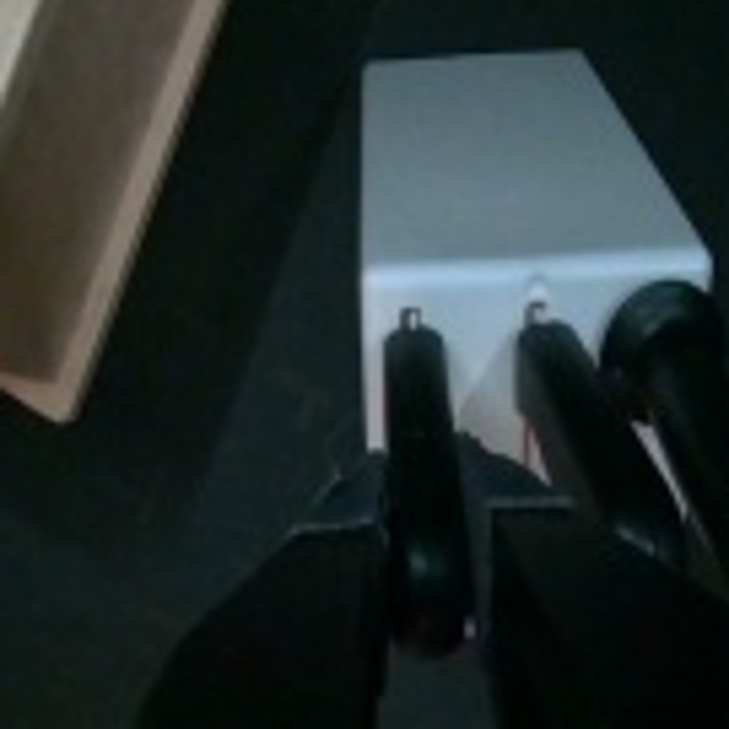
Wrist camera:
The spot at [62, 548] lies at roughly 30 centimetres from the camera.
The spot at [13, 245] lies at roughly 24 centimetres from the camera.
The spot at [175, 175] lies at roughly 31 centimetres from the camera.
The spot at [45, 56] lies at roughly 22 centimetres from the camera.
